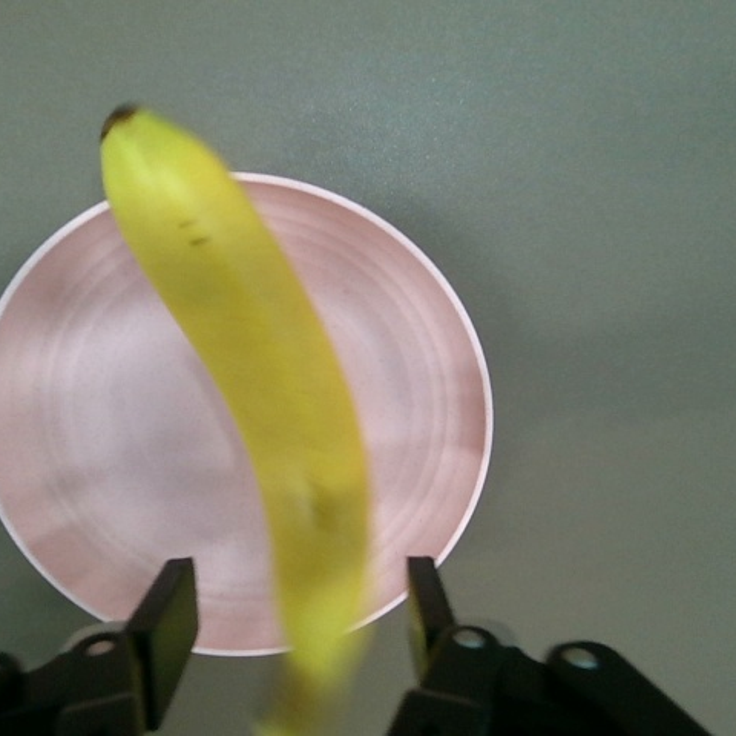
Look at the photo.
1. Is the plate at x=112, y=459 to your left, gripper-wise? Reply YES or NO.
YES
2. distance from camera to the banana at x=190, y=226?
Estimated at 0.175 m.
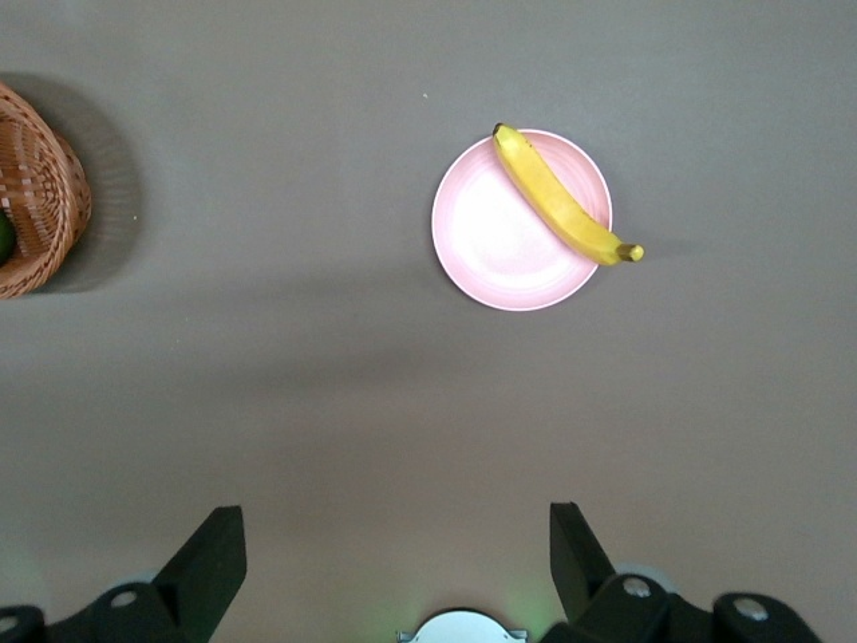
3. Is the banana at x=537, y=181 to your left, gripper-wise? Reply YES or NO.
NO
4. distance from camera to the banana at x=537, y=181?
Estimated at 0.535 m.
